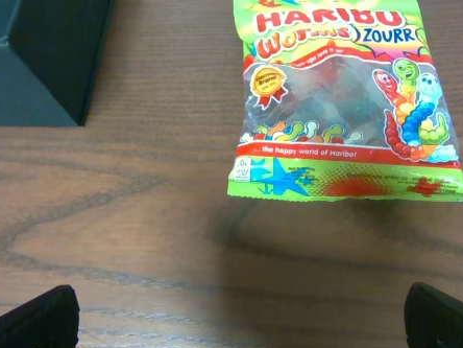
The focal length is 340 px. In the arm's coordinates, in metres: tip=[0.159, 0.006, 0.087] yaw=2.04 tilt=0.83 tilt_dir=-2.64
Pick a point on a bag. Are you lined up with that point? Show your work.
Bag: at (347, 137)
Where the gripper would land if it went straight down: (243, 321)
Offset right in the picture ≈ 0.062 m
Offset up in the picture ≈ 0.098 m
Picture right, in the arm's axes = (cos(yaw), sin(yaw)) = (cos(2.04), sin(2.04)) = (-0.452, 0.892)
Picture up, in the arm's axes = (-sin(yaw), cos(yaw)) = (-0.892, -0.452)
Move = offset right · picture right + offset up · picture up = 0.062 · (-0.452, 0.892) + 0.098 · (-0.892, -0.452) = (-0.115, 0.011) m
Target = tip + move = (0.159, 0.006) + (-0.115, 0.011) = (0.044, 0.017) m
Distance to move = √((-0.115)² + 0.011²) = 0.116 m
Lined up (within 0.02 m)? 0.116 ≥ 0.02, so no
